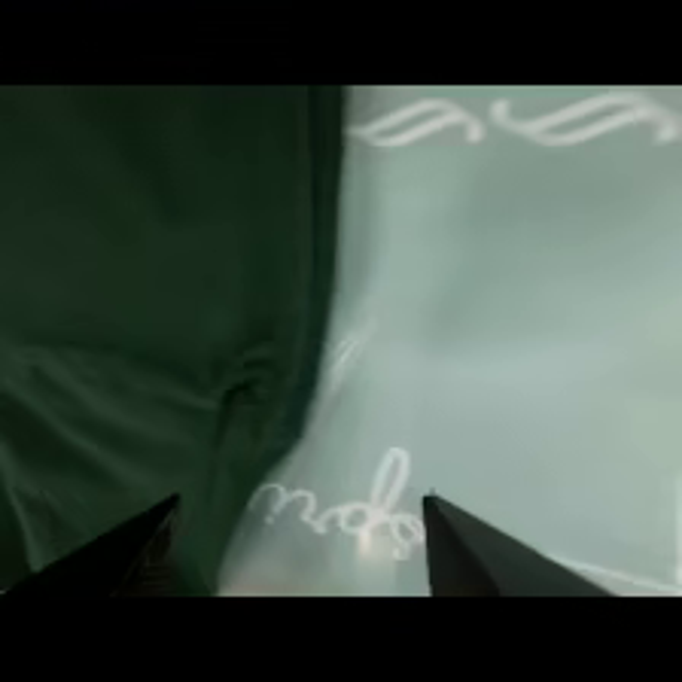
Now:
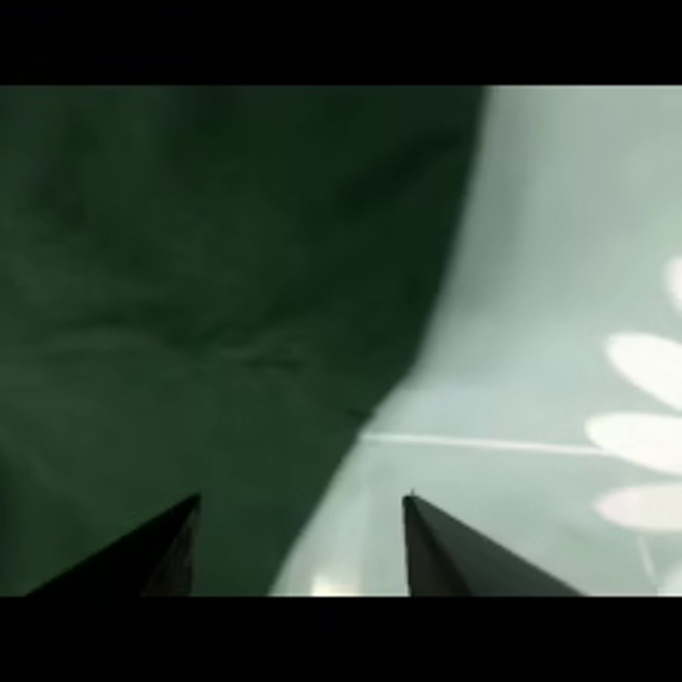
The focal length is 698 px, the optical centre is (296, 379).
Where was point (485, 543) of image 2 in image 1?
on the gripper
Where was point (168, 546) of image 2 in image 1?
on the gripper
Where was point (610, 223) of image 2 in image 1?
out of view
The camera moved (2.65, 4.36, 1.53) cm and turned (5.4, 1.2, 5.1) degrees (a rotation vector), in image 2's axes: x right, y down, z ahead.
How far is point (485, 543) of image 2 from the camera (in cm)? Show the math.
Match in image 1: it moves with the camera, so can't triangulate
Depth ≈ 15.8 cm
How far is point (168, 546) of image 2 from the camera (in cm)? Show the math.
Match in image 1: it moves with the camera, so can't triangulate
Depth ≈ 16.0 cm
